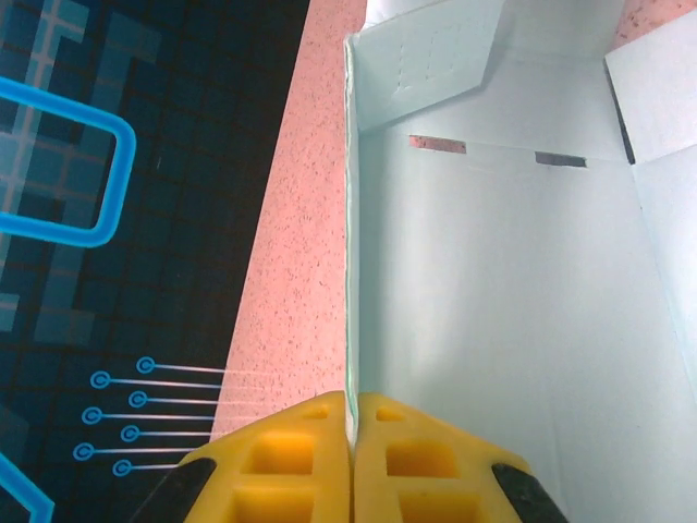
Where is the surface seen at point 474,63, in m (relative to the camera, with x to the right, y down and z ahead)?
(0.046, -0.072, 0.154)

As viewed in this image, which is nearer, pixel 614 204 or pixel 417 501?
pixel 417 501

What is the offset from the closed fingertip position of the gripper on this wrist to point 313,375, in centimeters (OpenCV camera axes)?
(-2.8, 5.2, 22.8)

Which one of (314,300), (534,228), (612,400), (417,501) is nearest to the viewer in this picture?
(417,501)

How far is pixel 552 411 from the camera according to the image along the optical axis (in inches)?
4.71

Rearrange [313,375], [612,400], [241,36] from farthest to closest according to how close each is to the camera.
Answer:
[241,36]
[313,375]
[612,400]

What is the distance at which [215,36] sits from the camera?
0.452m

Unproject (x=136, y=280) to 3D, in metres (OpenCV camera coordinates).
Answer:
(-0.218, 0.020, 0.434)

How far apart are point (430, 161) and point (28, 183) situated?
1.306ft

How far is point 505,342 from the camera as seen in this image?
0.414 ft

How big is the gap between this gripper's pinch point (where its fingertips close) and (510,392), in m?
0.054

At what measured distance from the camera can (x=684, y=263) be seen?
13.4 cm

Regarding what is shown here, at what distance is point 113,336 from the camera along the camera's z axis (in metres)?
0.428

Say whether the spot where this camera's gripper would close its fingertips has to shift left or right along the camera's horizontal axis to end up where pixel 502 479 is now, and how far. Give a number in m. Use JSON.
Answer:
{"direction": "right", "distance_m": 0.020}

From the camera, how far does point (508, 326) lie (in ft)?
0.419

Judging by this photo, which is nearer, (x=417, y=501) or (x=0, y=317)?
(x=417, y=501)

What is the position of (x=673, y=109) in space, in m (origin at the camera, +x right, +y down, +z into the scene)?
(0.113, -0.053, 0.146)

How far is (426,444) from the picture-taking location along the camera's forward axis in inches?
2.75

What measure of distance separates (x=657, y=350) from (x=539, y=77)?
0.107m

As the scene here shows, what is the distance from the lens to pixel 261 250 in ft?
1.523

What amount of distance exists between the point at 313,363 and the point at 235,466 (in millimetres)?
268

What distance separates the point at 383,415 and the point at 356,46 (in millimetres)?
114

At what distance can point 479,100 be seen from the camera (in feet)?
0.516

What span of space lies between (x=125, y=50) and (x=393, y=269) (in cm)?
41.9

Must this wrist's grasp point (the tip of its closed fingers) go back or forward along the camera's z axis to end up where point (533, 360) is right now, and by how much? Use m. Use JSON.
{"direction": "forward", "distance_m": 0.031}

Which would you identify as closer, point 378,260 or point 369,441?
point 369,441

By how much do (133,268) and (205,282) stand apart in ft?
0.243
